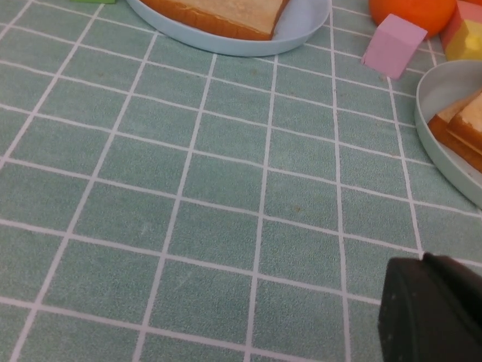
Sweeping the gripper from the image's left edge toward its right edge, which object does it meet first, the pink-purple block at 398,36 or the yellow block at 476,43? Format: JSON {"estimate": "the pink-purple block"}
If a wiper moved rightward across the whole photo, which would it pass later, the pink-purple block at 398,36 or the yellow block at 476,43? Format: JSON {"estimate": "the yellow block"}
